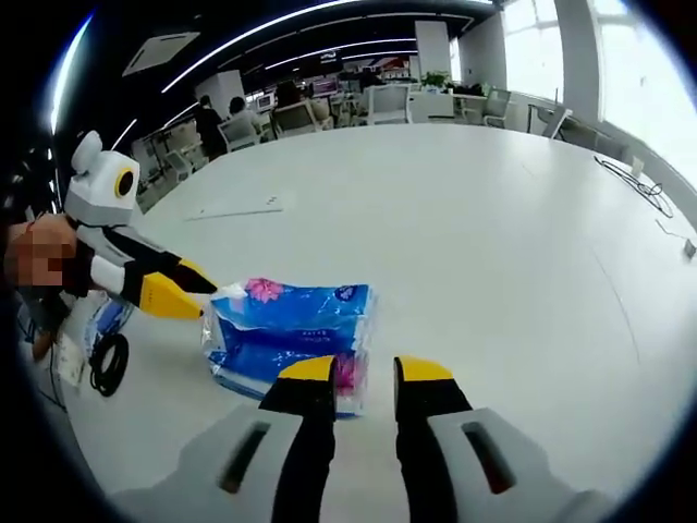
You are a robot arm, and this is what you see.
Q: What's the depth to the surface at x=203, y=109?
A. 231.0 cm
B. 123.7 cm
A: A.
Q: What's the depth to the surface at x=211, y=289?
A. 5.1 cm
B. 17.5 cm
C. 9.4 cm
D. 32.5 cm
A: B.
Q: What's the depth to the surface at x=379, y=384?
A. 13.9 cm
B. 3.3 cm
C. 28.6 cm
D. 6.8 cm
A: A.
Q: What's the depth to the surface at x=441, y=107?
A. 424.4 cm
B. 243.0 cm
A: A.
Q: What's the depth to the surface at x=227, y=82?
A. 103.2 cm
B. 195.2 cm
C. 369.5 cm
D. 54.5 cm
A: C.
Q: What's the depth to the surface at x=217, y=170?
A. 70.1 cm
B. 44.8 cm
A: A.
